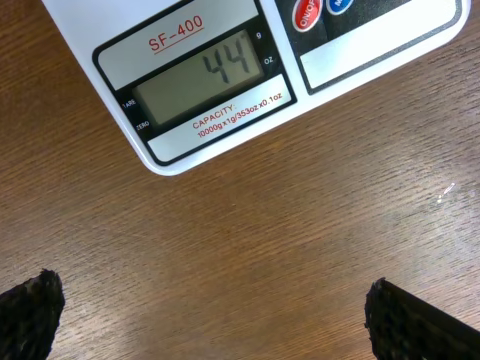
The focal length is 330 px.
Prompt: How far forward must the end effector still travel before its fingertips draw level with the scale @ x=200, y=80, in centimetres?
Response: Approximately 6.9 cm.

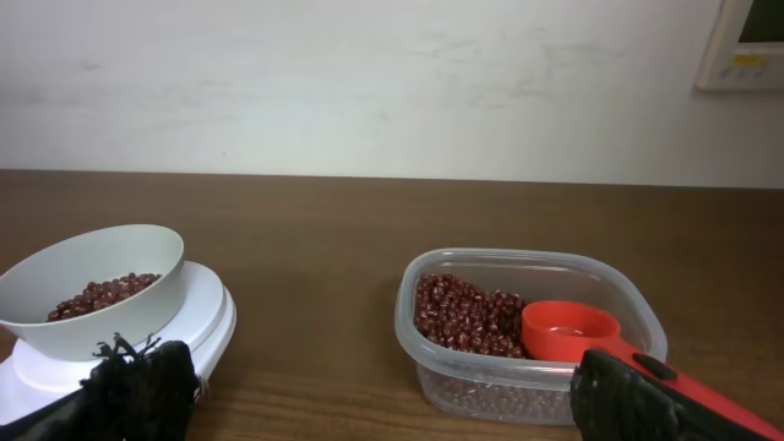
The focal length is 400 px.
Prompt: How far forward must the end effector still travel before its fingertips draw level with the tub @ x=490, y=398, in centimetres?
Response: Approximately 10.8 cm.

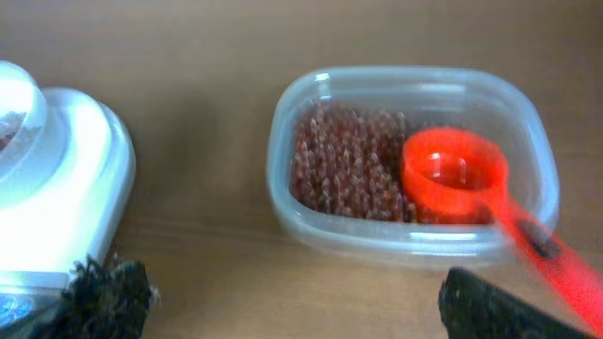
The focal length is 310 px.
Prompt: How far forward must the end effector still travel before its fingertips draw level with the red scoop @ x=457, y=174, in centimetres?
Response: Approximately 11.4 cm.

